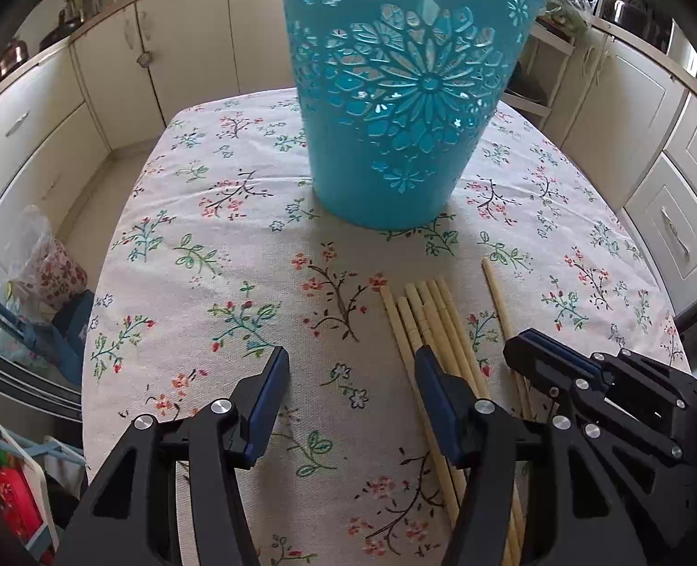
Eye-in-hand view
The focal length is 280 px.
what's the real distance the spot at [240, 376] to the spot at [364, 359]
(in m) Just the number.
0.061
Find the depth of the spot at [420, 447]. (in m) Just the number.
0.107
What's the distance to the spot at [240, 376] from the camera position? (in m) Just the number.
0.121
